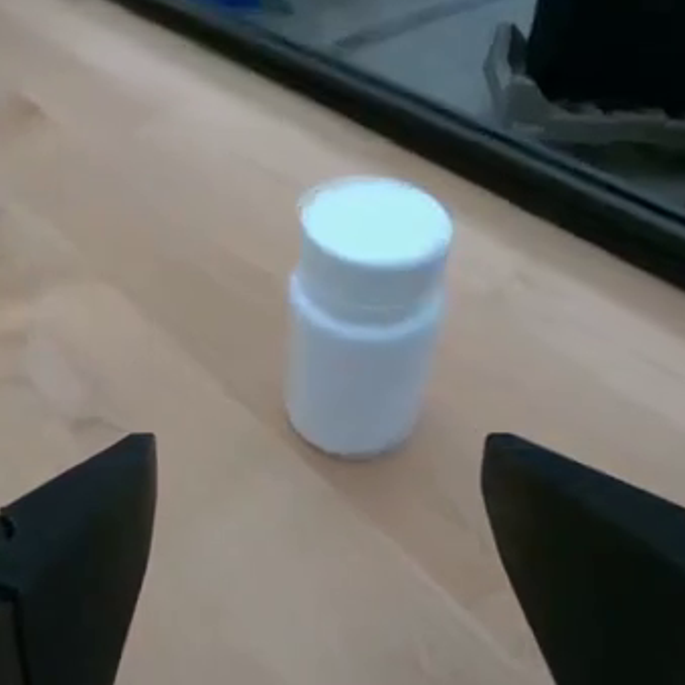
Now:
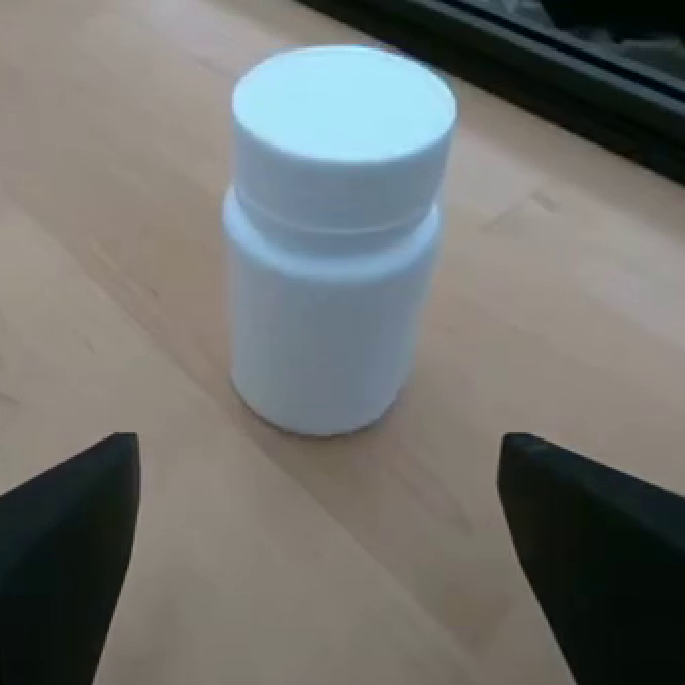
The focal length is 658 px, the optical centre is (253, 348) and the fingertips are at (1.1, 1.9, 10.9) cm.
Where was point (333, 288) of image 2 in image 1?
[366, 345]
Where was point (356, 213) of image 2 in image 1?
[383, 296]
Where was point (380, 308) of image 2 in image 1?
[398, 362]
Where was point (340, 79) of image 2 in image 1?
[375, 206]
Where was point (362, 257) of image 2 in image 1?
[387, 325]
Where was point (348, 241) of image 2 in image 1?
[377, 314]
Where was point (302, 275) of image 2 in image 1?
[345, 336]
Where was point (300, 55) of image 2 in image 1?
[347, 188]
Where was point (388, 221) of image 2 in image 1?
[405, 302]
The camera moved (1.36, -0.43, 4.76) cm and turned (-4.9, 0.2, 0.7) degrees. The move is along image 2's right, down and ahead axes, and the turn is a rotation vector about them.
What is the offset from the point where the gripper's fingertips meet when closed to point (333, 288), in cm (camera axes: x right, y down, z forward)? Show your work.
Same point in image 1: (366, 345)
Lens distortion: small
Corrected for the turn = (366, 345) rotated by (4.9, -0.2, -0.7) degrees = (364, 287)
Disparity in x = 364 − 333 = 31 px
Pixels from centre = 364 − 253 = 111 px
Depth = (focal length × move right − pixels from centre × move ahead) ÷ disparity = (658 × 1.36 − 111 × 4.76) ÷ 31 = (894.88 − 528.36) ÷ 31 = 366.52 ÷ 31 = 11.8 cm
Right of the camera = (x − centre x) × depth ÷ focal length = (333 − 253) × 11.8 ÷ 658 = 1.4 cm
Down from the camera = (y − centre y) × depth ÷ focal length = (288 − 348) × 11.8 ÷ 658 = -1.1 cm
From the fingertips = (right, down, depth) − fingertips = (1.4, -1.1, 11.8) − (1.1, 1.9, 10.9) = (0.3, -3.0, 0.9) cm
Between the fingers? no
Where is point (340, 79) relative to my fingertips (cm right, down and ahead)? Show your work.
Same point in image 1: (375, 206)
Lens distortion: small
Corrected for the turn = (375, 206) rotated by (4.9, -0.2, -0.7) degrees = (373, 144)
Disparity in y = 144 − 79 = 65 px
Pixels from centre = 144 − 348 = -204 px
Depth = (focal length × move down − pixels from centre × move ahead) ÷ disparity = (658 × (-0.43) − (-204) × 4.76) ÷ 65 = (-282.94 − (-971.04)) ÷ 65 = 688.1 ÷ 65 = 10.6 cm
Right of the camera = (x − centre x) × depth ÷ focal length = (340 − 253) × 10.6 ÷ 658 = 1.4 cm
Down from the camera = (y − centre y) × depth ÷ focal length = (79 − 348) × 10.6 ÷ 658 = -4.3 cm
From the fingertips = (right, down, depth) − fingertips = (1.4, -4.3, 10.6) − (1.1, 1.9, 10.9) = (0.3, -6.2, -0.3) cm
Between the fingers? no
